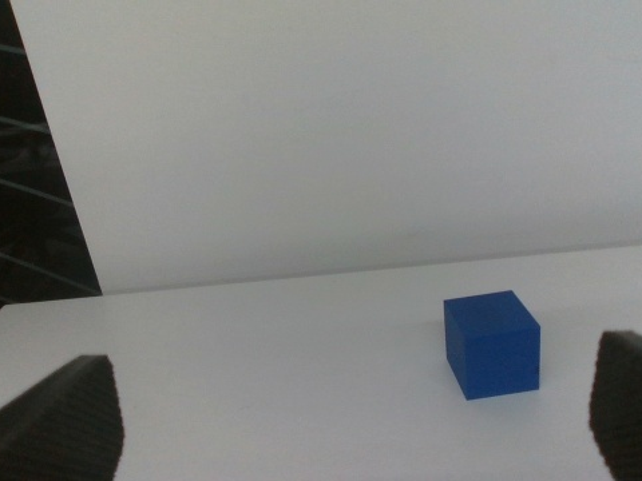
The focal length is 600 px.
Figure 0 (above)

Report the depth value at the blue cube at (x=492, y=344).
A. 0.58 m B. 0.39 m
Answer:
B
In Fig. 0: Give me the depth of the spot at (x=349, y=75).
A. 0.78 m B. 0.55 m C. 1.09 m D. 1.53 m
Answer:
B
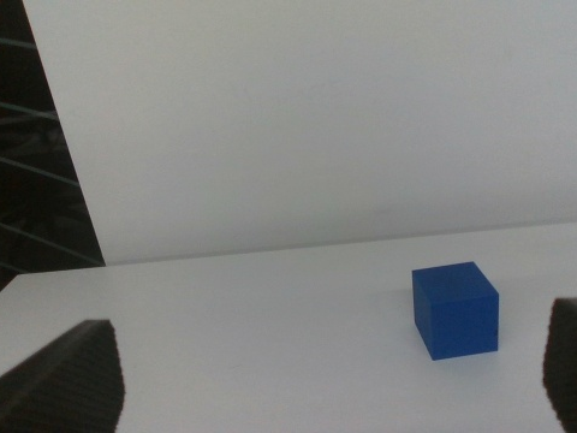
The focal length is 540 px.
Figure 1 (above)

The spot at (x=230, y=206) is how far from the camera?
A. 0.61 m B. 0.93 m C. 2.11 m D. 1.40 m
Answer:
A
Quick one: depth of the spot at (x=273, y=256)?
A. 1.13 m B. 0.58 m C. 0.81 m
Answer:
B
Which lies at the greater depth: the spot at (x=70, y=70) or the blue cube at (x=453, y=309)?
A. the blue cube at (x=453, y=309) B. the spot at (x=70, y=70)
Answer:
B
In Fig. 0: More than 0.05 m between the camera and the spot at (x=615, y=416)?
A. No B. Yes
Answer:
B
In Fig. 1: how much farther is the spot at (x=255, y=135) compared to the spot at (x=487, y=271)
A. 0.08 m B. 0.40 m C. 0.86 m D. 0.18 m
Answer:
A
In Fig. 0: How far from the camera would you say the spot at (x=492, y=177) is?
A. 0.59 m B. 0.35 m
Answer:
A
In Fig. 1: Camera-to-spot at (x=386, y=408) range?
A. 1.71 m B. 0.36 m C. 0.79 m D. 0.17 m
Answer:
B
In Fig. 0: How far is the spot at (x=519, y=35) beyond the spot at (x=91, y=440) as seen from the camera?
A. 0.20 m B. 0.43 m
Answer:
B
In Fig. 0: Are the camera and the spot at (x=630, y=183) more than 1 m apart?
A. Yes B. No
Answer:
B
